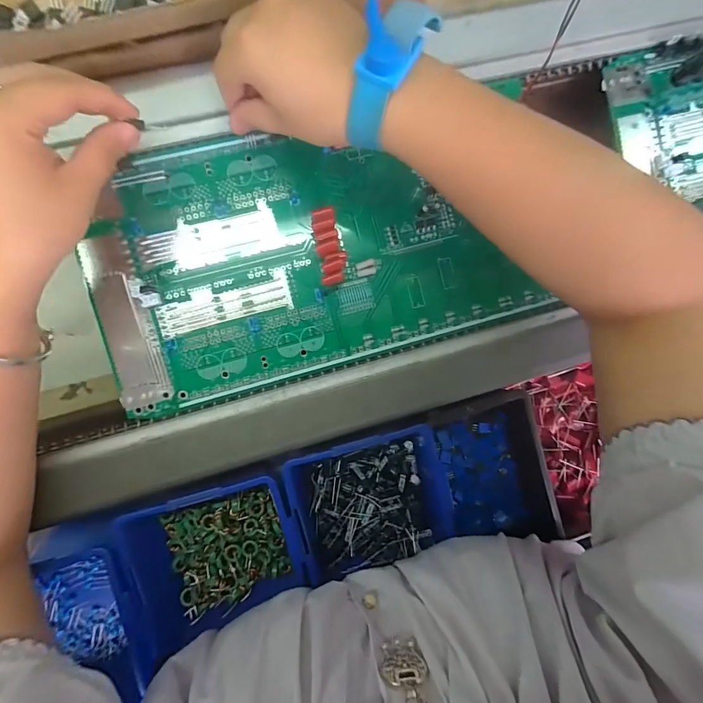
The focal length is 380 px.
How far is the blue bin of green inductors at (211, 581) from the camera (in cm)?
29.9
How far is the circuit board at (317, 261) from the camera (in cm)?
28.5
